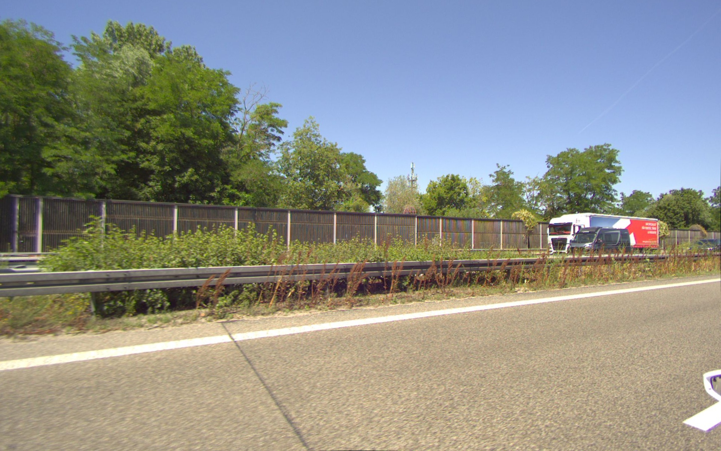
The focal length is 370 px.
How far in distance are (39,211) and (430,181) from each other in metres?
41.5

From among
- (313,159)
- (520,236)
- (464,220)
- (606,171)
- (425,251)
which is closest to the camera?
(425,251)

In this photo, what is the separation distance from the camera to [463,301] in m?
7.39

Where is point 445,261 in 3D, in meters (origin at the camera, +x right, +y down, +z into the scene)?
(2.06, 0.80, 9.27)

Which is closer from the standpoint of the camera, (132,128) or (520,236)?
(132,128)

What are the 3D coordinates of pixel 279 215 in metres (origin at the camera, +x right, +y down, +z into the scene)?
(-6.49, -0.96, 28.72)

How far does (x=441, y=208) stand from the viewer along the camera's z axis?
1685 inches

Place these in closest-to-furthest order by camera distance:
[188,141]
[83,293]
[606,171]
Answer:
[83,293], [188,141], [606,171]

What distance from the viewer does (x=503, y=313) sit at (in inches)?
253

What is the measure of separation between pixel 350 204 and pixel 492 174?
29.7m

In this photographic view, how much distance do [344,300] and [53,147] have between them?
22762 mm

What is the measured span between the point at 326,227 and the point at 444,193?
18.6 m

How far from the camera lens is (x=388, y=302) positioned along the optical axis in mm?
7230

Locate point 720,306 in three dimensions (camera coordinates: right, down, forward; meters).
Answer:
(7.10, 1.50, 7.36)

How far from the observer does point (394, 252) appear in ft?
28.8

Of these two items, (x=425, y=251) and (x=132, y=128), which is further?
(x=132, y=128)

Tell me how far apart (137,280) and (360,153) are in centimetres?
3834

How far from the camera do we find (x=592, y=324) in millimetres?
5759

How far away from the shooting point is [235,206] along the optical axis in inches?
1066

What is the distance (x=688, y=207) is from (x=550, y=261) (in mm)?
83201

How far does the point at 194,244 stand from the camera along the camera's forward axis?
6.42 meters

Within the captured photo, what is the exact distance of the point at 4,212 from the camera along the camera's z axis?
20.6m

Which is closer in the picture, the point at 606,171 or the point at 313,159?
the point at 313,159
